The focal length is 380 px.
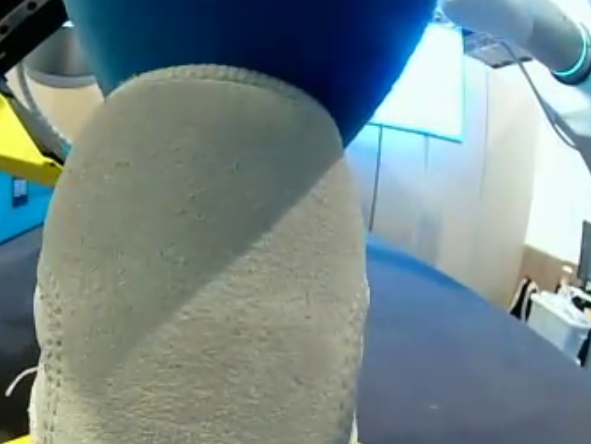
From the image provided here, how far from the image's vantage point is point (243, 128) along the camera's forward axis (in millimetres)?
67

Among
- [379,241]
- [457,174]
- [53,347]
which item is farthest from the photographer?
[457,174]

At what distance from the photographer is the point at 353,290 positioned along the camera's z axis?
0.072m

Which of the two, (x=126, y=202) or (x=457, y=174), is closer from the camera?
(x=126, y=202)

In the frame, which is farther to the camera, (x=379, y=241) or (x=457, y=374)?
(x=379, y=241)

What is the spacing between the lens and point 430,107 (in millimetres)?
1895

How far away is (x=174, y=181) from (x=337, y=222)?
0.031 metres

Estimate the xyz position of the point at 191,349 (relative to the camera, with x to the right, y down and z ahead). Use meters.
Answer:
(-0.017, 0.021, 0.057)

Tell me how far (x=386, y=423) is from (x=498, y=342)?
0.666 feet

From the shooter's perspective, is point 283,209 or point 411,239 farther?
point 411,239

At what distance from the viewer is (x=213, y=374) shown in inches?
2.26

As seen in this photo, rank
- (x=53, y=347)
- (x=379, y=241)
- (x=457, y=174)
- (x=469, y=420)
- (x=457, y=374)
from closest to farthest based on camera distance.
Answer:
(x=53, y=347), (x=469, y=420), (x=457, y=374), (x=379, y=241), (x=457, y=174)

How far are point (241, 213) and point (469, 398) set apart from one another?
21.5cm

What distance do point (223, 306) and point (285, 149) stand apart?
3.1 cm

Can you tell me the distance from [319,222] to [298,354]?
0.024 metres

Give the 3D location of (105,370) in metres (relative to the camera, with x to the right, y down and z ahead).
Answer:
(-0.032, 0.025, 0.053)

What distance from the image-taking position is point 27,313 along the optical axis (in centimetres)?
21.2

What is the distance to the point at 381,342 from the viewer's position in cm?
27.0

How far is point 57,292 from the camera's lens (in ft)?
0.182

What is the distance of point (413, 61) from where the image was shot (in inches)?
73.81

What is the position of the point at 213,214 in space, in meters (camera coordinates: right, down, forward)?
(-0.014, -0.001, 0.063)

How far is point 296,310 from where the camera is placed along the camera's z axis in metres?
0.065

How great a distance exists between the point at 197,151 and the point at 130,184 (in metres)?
0.013
